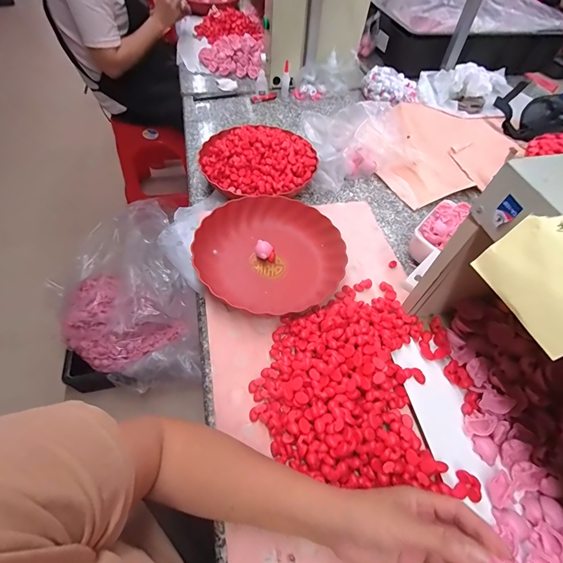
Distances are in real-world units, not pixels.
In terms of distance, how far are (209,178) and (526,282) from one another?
525 millimetres

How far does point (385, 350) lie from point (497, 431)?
0.504 feet

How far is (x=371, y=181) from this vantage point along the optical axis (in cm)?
69.3

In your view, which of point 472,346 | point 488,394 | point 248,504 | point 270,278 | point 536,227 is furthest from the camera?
point 270,278

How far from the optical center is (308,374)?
1.316 ft

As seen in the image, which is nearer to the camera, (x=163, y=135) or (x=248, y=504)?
(x=248, y=504)

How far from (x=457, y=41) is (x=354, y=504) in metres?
1.204

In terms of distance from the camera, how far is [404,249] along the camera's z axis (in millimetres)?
584

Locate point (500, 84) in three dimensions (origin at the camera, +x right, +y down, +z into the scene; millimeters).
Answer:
(694, -624, 978)

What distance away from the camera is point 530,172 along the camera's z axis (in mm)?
266

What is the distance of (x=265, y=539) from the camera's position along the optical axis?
0.325 metres

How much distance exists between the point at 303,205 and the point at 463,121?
663 mm

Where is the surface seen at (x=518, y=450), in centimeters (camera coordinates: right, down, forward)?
(27.7, 19.8, 36.1)

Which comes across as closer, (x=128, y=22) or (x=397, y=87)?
(x=397, y=87)

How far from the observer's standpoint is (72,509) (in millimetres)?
187

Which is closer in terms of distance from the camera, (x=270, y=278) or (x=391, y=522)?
(x=391, y=522)

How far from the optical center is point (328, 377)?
394 millimetres

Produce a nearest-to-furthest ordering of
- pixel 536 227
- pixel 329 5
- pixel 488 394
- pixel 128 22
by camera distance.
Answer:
pixel 536 227, pixel 488 394, pixel 329 5, pixel 128 22

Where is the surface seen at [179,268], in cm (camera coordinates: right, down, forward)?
(-17.3, -2.2, 52.2)

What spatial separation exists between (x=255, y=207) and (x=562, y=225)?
44.2 cm

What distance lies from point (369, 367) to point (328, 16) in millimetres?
956

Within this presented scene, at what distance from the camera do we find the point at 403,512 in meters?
0.263

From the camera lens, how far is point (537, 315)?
239mm
